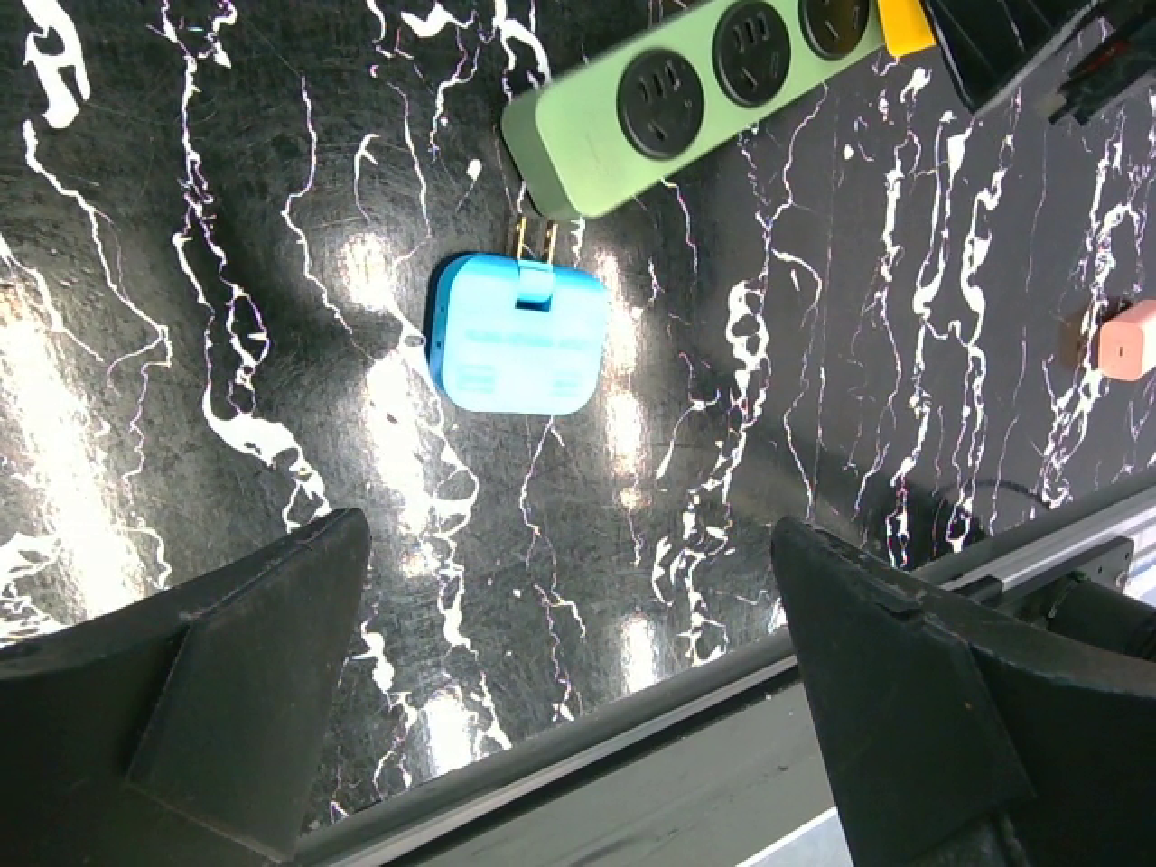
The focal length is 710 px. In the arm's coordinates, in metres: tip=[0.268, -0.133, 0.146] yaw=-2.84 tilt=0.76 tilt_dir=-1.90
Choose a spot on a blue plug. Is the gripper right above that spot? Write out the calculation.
Blue plug: at (519, 335)
Where the gripper would land: (398, 403)
Error right in the picture ≈ 0.042 m
Error up in the picture ≈ 0.026 m
Picture right, in the arm's axes = (cos(yaw), sin(yaw)) = (cos(-2.84), sin(-2.84)) = (-0.955, -0.297)
Picture up, in the arm's axes = (-sin(yaw), cos(yaw)) = (0.297, -0.955)
Move = error right × picture right + error up × picture up = 0.042 × (-0.955, -0.297) + 0.026 × (0.297, -0.955) = (-0.032, -0.037) m
Goal = tip + move = (0.268, -0.133) + (-0.032, -0.037) = (0.236, -0.170) m
Distance to move = √((-0.032)² + (-0.037)²) = 0.049 m
Lined up (within 0.02 m)? 0.049 ≥ 0.02, so no
